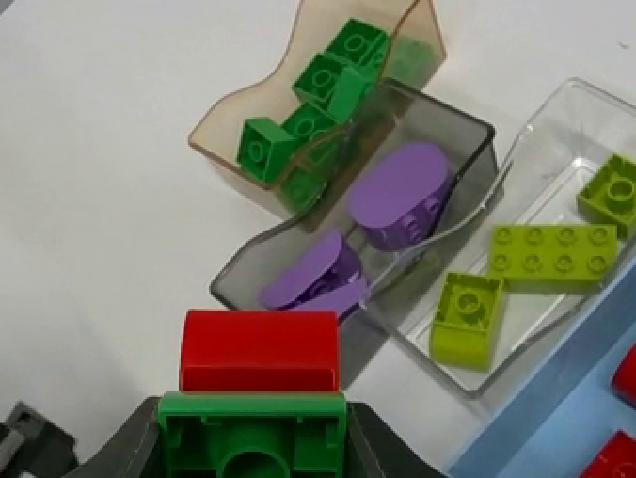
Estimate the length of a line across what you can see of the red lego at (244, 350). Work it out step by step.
Real size ≈ 3.1 cm
Endpoints: (181, 350), (339, 350)
Apparent size = 339 - 181 = 158 px
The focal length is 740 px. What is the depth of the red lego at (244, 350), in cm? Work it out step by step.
Distance from the camera = focal length × real size / apparent size = 740 × 3.1 / 158 = 14.5 cm
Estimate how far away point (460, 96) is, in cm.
47.5
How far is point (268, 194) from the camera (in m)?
0.464
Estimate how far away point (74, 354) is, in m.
0.524
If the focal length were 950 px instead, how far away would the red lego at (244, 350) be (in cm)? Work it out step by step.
Distance from the camera = focal length × real size / apparent size = 950 × 3.1 / 158 = 18.6 cm
